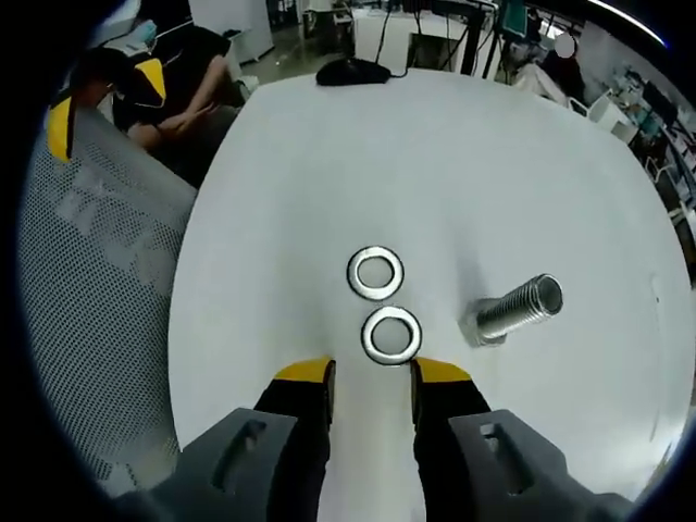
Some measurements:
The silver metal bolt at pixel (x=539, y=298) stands 2.7 in high.
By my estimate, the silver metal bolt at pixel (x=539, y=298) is 2.7 in from the camera.
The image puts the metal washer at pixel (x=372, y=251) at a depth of 6.1 in.
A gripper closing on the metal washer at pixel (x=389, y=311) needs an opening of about 1.4 in.
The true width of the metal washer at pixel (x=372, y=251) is 1.4 in.
